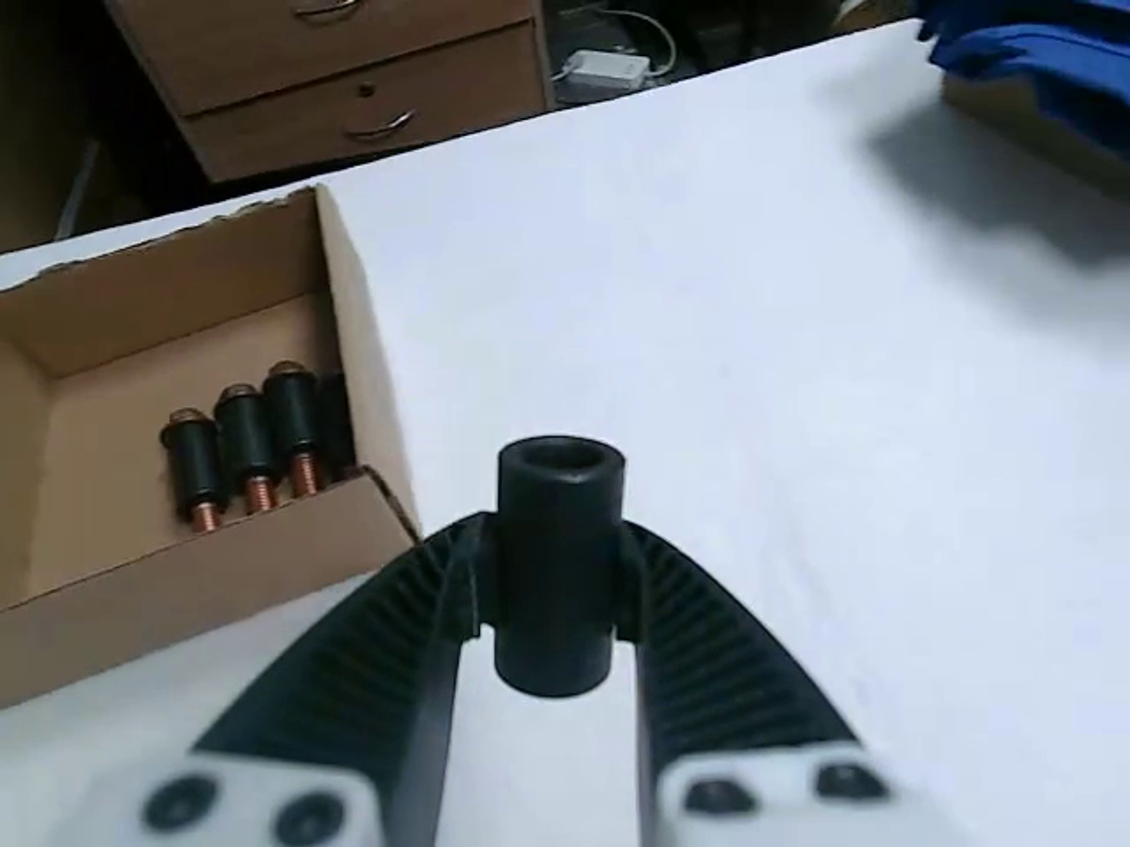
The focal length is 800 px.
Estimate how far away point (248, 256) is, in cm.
32.8
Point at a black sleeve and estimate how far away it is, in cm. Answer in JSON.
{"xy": [560, 486], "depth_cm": 12.4}
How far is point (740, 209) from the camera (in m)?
0.334
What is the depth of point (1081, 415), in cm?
25.5
